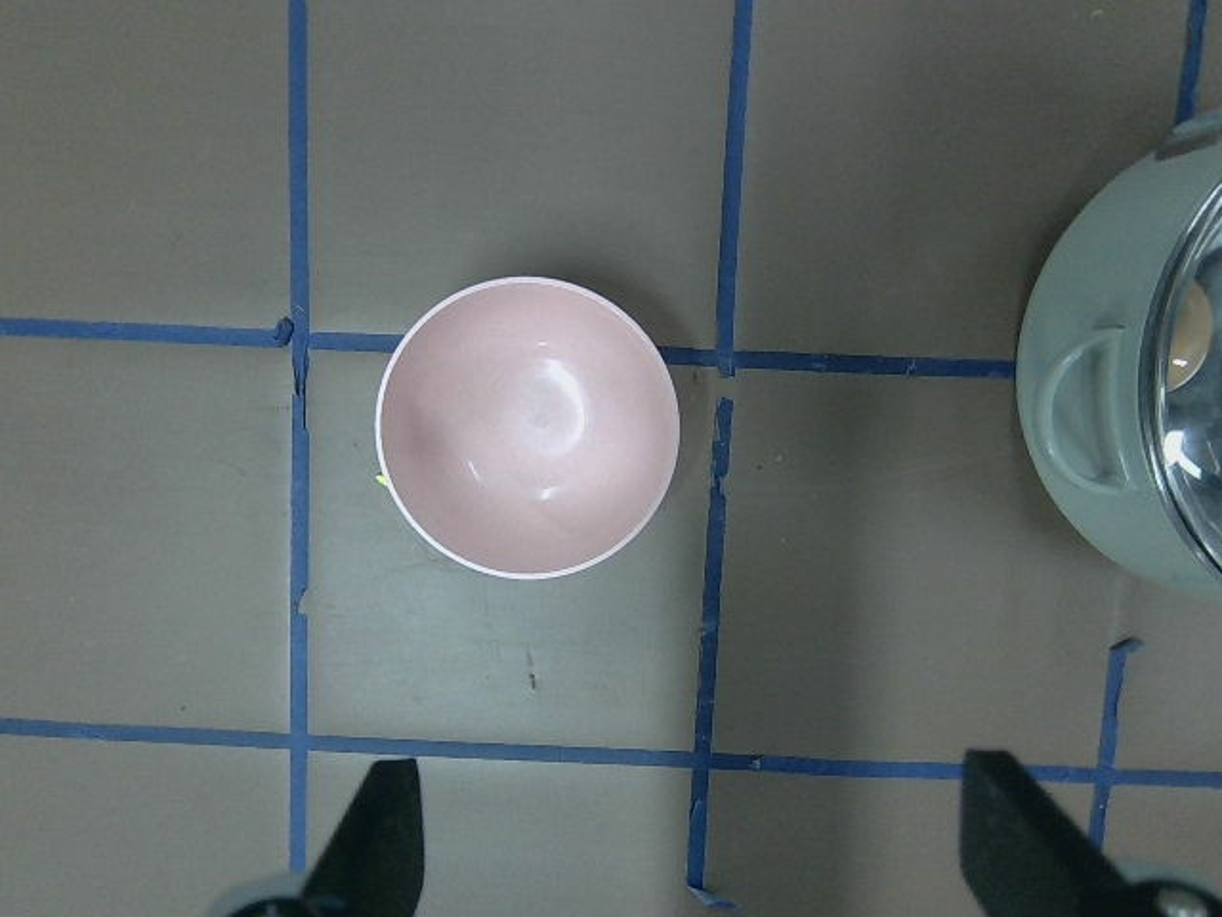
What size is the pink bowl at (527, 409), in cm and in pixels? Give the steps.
True size ≈ 15.1 cm
Edge pixels: (377, 427), (678, 427)
Size in the image = 678 - 377 = 301 px
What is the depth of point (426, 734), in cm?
52.7
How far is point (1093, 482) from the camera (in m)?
0.396
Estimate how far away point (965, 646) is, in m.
0.517
